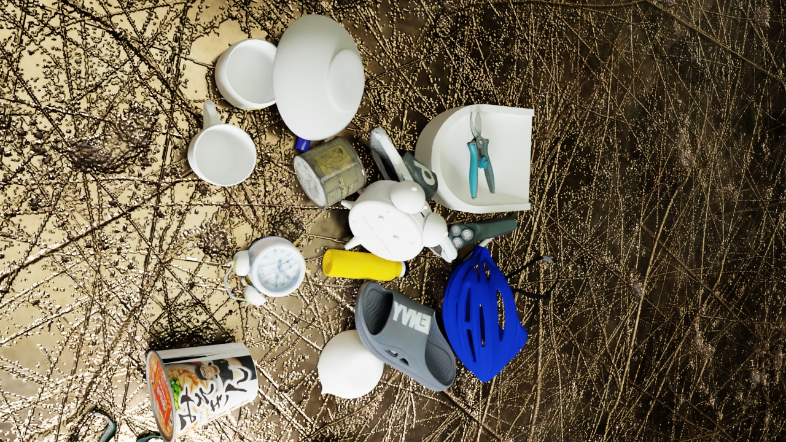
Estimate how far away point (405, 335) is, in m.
0.899
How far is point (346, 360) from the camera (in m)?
0.903
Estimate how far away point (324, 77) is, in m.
0.772
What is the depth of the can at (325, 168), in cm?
84.9
